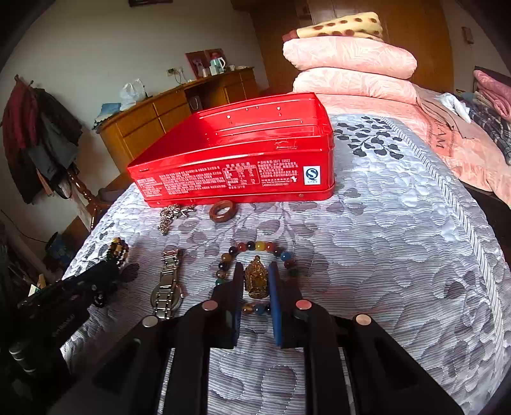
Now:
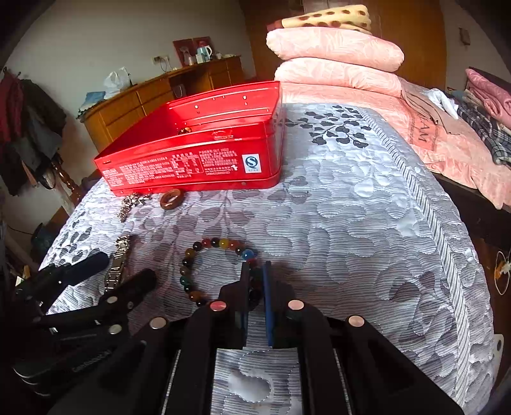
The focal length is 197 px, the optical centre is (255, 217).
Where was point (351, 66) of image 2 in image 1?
[368, 74]
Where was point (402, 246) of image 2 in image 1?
[447, 250]
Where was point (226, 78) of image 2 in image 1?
[240, 89]
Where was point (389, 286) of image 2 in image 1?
[442, 286]
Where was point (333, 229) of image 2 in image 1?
[392, 238]
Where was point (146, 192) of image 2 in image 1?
[188, 203]
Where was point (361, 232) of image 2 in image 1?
[414, 239]
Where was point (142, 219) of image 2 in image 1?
[189, 232]
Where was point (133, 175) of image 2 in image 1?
[174, 185]
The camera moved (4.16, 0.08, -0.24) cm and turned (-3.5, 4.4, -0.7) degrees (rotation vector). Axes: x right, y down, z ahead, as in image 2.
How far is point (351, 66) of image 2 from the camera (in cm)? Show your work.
Match in image 1: (368, 74)
Lens distortion: too large to triangulate
Depth ≈ 60.6 cm
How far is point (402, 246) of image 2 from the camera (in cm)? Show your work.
Match in image 1: (447, 250)
Lens distortion: too large to triangulate
Depth ≈ 12.1 cm
